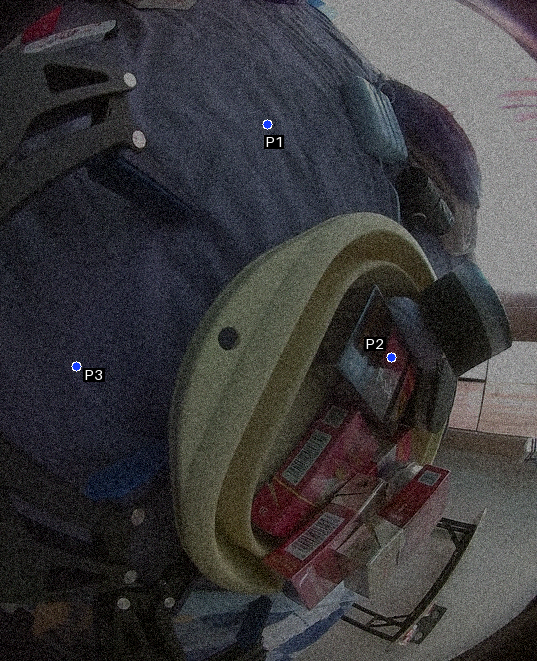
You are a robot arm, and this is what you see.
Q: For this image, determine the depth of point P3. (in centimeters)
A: 8.3 cm
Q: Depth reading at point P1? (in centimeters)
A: 13.4 cm
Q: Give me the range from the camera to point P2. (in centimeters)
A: 12.4 cm
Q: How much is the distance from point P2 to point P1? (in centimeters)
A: 17.3 cm
